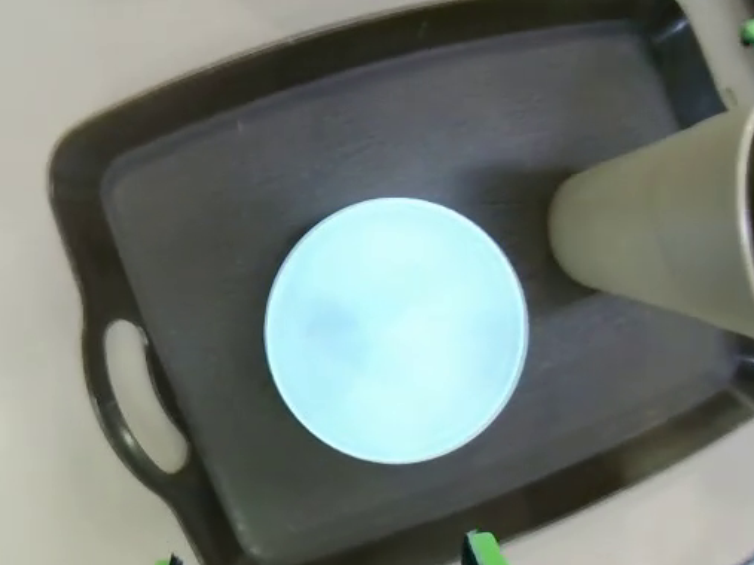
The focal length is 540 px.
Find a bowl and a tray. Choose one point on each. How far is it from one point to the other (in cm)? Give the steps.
Bowl: pixel (397, 330), depth ≈ 25.5 cm
Tray: pixel (118, 249), depth ≈ 26.6 cm
Gap across the image ≈ 14.8 cm
Depth gap = 26.6 - 25.5 = 1.1 cm
Distance = sqrt(gap across the image^2 + depth gap^2) = sqrt(14.8^2 + 1.1^2) = 14.8 cm
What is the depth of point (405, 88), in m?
0.26
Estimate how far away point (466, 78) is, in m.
0.26
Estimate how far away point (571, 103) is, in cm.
27.0
